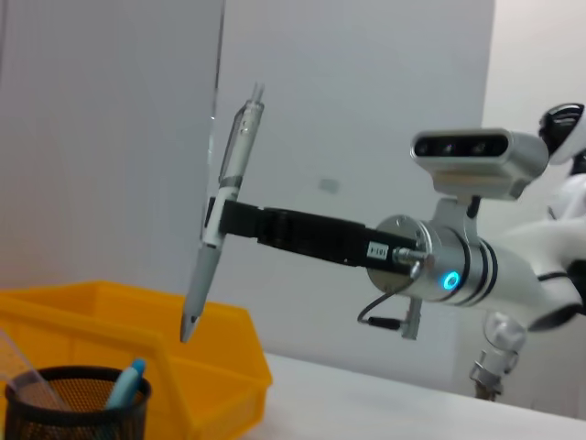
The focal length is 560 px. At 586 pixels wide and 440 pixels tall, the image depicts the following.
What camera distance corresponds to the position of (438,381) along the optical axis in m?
0.792

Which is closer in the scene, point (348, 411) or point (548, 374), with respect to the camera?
point (348, 411)

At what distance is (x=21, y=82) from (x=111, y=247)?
8.81 inches

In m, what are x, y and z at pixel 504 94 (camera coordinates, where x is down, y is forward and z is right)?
(-0.521, 2.295, 0.887)

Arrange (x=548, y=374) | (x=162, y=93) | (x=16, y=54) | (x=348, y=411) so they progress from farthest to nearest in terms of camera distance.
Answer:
(x=548, y=374)
(x=162, y=93)
(x=348, y=411)
(x=16, y=54)

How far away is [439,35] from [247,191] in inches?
14.02

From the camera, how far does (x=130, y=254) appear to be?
2.349 feet

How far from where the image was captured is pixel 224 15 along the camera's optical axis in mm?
872

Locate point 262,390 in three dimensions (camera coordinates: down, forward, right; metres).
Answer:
(0.154, 0.512, -0.022)

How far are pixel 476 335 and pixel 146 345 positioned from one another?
7.065 feet

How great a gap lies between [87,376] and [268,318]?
497 mm

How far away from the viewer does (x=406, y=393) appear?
729mm

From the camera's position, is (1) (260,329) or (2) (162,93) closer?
(2) (162,93)

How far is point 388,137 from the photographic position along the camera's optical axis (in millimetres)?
807

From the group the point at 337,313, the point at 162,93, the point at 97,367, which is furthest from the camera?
the point at 337,313

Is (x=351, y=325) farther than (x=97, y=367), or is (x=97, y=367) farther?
(x=351, y=325)

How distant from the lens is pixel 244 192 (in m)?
0.867

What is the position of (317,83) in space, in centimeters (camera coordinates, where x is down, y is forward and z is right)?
(-20.7, 83.5, 4.6)

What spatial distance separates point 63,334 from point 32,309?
35 mm

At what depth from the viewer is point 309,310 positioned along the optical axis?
84.1 centimetres

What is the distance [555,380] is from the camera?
2127mm

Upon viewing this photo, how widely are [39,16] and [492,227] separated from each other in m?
2.105

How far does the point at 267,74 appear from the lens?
0.855 metres
